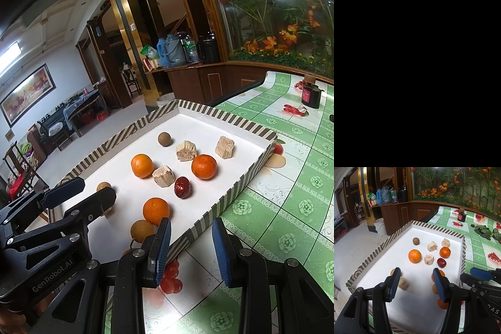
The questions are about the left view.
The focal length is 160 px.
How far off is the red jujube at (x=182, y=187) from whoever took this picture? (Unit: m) Its depth is about 0.185 metres.
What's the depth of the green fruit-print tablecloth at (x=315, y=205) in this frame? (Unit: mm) I'd estimate 147 millimetres.
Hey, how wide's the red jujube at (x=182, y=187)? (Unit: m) 0.019 metres wide.
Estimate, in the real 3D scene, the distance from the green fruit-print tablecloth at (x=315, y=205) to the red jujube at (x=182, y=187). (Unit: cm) Approximately 16.9 centimetres.
